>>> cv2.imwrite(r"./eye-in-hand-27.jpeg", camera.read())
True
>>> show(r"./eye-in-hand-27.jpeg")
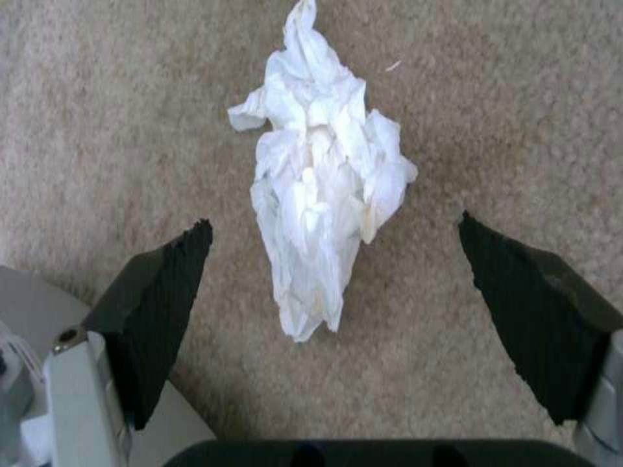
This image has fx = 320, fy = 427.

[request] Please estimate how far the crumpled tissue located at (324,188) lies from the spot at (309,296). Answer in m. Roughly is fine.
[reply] 0.03
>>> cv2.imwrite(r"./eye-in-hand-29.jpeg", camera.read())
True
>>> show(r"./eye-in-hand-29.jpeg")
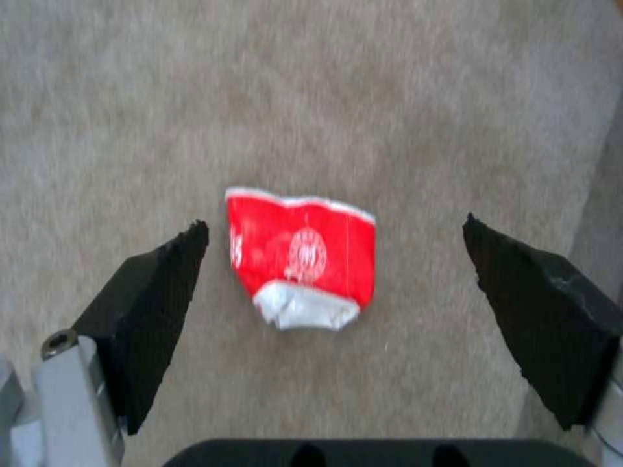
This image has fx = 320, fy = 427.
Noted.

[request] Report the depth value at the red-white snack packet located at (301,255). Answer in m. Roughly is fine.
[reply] 0.31
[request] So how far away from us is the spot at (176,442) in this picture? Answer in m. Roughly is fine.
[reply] 0.27
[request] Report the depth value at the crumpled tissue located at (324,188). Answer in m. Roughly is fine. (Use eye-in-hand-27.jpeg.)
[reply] 0.12
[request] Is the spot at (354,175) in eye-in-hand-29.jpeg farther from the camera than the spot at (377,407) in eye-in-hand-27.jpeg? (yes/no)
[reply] Yes.
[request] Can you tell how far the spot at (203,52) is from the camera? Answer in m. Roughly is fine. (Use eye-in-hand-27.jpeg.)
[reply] 0.18
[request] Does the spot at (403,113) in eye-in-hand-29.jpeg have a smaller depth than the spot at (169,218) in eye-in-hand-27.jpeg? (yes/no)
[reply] No.
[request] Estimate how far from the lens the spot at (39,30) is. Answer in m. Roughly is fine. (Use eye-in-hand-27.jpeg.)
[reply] 0.26
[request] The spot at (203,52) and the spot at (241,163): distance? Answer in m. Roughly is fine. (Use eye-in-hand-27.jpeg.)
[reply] 0.06
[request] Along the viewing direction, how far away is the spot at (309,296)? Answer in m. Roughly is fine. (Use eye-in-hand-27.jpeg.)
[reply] 0.13
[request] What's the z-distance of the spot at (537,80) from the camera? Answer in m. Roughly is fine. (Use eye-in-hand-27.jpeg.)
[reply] 0.11
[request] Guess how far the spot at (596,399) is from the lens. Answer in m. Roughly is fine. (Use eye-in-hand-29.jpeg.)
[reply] 0.07
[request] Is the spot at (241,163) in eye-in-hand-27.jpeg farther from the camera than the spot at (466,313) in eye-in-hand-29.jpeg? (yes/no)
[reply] No.
